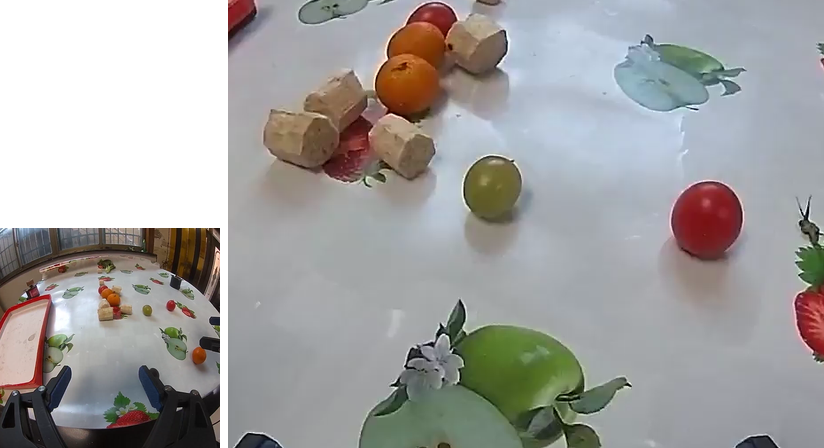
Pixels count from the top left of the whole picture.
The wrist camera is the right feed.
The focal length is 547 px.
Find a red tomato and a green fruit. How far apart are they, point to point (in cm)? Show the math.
Red tomato: at (706, 219), depth ≈ 21.8 cm
Green fruit: at (492, 186), depth ≈ 23.4 cm
Gap in the image plane ≈ 9.1 cm
Depth gap = 23.4 − 21.8 = 1.6 cm
Total distance = √(gap in the image plane² + depth gap²) = √(9.1² + 1.6²) = 9.2 cm
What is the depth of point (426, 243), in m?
0.240
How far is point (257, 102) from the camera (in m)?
0.310
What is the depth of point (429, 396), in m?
0.197
